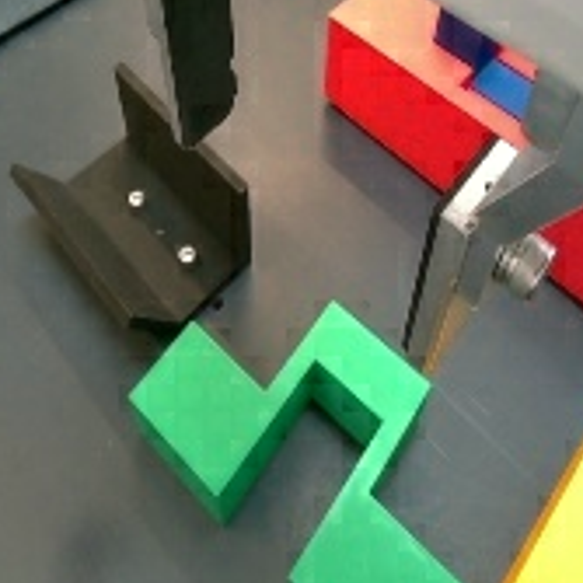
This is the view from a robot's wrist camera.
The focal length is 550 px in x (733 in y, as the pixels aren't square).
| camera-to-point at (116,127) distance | 39.4 cm |
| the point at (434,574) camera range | 22.6 cm |
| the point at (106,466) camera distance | 27.5 cm |
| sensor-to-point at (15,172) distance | 32.0 cm |
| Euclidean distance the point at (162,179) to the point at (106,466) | 15.0 cm |
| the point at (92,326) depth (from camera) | 31.4 cm |
